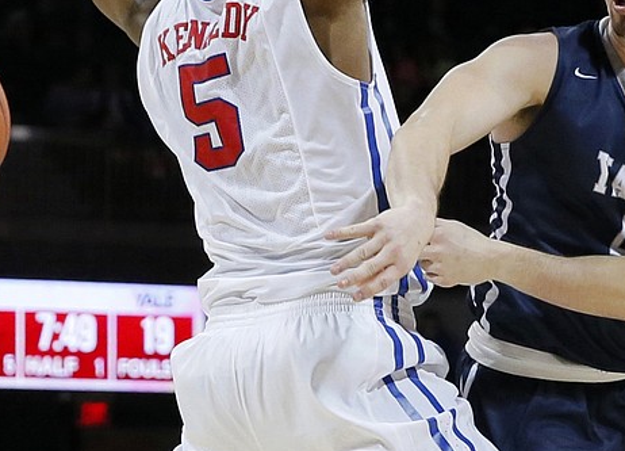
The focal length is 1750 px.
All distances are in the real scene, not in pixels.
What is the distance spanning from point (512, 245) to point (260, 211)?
1.91ft

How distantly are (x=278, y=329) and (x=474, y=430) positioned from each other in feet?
1.63

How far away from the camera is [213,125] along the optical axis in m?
4.05

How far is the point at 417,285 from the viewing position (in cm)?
405

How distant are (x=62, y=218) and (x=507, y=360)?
13.0 metres

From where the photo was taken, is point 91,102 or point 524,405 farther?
point 91,102

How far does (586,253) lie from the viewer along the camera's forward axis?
422 centimetres

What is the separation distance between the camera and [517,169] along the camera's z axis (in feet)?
14.1

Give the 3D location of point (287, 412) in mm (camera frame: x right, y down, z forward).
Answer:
(-55, 408, 3835)

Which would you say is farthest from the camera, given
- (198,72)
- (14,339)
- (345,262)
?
(14,339)

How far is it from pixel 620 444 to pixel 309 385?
36.1 inches

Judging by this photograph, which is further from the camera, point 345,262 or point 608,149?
point 608,149

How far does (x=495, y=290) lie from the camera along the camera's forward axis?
14.4 ft

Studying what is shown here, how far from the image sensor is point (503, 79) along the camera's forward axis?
4048mm

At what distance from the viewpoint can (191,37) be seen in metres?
4.10

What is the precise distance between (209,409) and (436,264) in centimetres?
67

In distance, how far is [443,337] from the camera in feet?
51.2

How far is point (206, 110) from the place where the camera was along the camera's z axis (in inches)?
160

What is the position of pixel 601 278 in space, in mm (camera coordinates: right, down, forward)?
(663, 121, 4008)

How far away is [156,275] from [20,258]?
1.34 metres

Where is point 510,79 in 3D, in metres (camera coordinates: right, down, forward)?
(0.46, -0.34, 4.07)

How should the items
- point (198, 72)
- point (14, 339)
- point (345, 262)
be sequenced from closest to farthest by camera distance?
point (345, 262) → point (198, 72) → point (14, 339)

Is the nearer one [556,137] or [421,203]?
[421,203]
